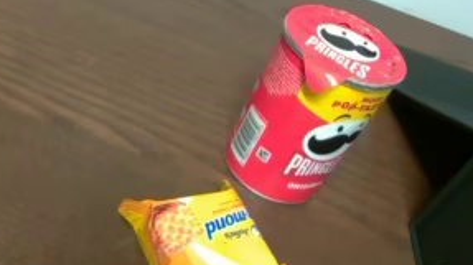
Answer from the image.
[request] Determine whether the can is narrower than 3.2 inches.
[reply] yes
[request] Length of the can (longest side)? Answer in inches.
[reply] 4.7
